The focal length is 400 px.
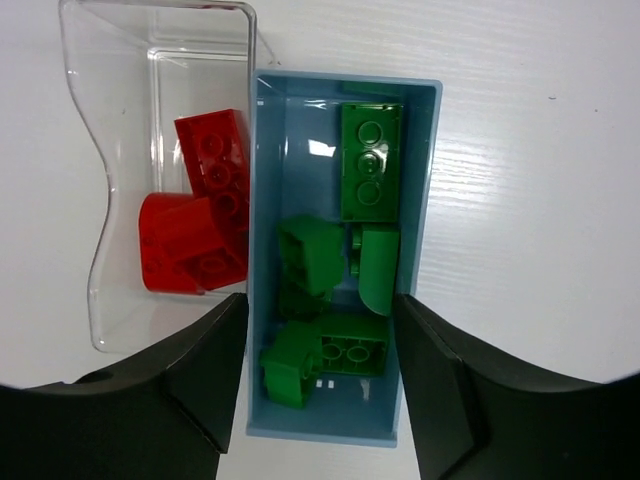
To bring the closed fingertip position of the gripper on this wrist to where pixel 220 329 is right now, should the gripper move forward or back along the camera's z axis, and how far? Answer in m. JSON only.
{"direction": "back", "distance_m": 0.040}

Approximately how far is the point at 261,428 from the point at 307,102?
0.567 feet

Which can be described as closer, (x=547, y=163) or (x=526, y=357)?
(x=547, y=163)

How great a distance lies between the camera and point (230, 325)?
0.119 metres

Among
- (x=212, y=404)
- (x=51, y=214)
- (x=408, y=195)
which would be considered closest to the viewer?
(x=212, y=404)

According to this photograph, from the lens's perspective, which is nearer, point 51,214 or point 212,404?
point 212,404

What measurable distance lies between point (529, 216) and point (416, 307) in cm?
14.8

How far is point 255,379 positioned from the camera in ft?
0.630

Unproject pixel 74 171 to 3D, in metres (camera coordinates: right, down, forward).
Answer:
(-0.155, -0.045, 0.238)

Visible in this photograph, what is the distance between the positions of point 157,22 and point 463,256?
0.222 meters

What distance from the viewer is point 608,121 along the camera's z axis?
219mm

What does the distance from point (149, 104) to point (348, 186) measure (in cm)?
12.6

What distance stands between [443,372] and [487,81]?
186 millimetres

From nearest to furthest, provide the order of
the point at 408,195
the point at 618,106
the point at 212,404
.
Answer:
the point at 212,404 < the point at 408,195 < the point at 618,106

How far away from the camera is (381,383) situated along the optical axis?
22.8 cm

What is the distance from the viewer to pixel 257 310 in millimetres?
185

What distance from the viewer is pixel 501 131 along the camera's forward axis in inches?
8.76

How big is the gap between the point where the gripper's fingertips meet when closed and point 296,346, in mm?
63

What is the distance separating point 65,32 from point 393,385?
0.862ft

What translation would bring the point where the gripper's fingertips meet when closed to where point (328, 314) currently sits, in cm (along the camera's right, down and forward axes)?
(0.3, 2.0, 8.6)

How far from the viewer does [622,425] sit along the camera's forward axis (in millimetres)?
41

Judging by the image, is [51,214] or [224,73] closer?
[224,73]

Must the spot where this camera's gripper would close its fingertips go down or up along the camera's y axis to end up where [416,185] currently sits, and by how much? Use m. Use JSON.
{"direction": "up", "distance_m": 0.048}

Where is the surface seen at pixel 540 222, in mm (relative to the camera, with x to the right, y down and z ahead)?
(128, -13, 234)

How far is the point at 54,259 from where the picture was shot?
25.3 cm

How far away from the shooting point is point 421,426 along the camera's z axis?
10.8 cm

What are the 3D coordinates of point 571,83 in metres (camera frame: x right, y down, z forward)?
(0.135, -0.089, 0.215)
